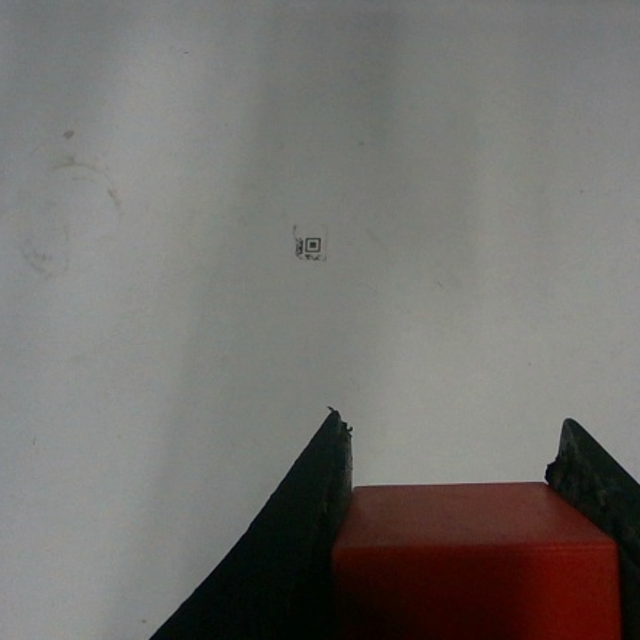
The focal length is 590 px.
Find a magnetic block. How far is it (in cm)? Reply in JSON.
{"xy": [498, 560], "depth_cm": 6.9}
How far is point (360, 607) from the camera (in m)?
0.071
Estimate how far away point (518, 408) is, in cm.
26.5
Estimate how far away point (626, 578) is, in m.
0.075
